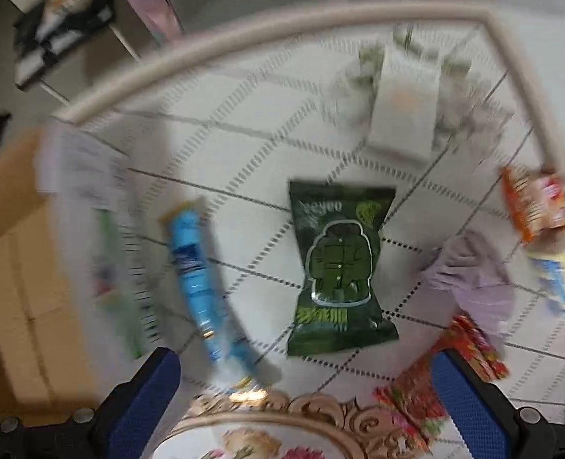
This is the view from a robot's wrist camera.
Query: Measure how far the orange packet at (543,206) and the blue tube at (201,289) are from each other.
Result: Straight line: 11.4 inches.
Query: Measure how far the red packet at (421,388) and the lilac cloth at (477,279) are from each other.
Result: Straight line: 3.8 inches.
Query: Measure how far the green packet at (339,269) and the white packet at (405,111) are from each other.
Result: Straight line: 5.8 inches.
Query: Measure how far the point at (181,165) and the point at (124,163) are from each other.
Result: Straight line: 2.4 inches.
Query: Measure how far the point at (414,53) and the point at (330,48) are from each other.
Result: Straight line: 3.2 inches.
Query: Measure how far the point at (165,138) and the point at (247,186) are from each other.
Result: Straight line: 3.7 inches.
